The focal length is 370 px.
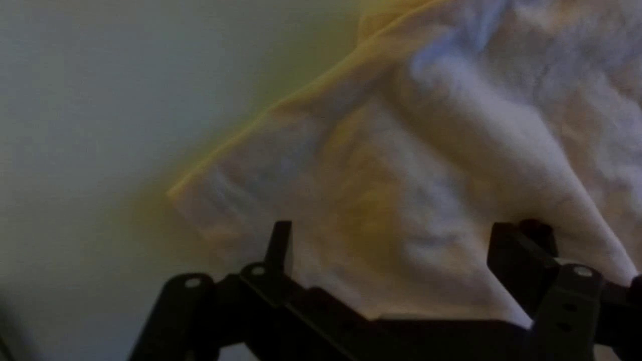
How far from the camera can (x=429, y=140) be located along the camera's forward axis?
6.84 inches

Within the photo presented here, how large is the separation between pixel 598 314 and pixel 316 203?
11.3cm

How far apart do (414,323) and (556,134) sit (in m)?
0.138

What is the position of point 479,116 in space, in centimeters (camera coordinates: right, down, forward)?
(7.2, -3.1, 17.1)

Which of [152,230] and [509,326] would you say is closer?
[509,326]

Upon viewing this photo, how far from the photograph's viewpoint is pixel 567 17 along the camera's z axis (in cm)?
17.1

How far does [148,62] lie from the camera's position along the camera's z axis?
16.0 centimetres

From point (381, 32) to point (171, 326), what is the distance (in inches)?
5.37

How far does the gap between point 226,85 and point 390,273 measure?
0.120 metres

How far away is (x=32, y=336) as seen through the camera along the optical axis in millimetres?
175

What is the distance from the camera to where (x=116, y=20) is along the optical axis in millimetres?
156

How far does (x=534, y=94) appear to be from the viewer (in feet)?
0.576

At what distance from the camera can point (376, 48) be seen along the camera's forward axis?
6.28 inches

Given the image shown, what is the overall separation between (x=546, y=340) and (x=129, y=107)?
0.171 meters

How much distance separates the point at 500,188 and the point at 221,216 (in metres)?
0.135

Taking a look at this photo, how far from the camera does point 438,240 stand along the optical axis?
184mm

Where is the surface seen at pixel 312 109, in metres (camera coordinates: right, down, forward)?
(-0.005, -0.033, 0.167)

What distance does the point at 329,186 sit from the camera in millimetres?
175

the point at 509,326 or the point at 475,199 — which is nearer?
the point at 509,326

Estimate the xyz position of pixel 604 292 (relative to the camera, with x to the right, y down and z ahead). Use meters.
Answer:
(0.084, 0.033, 0.111)
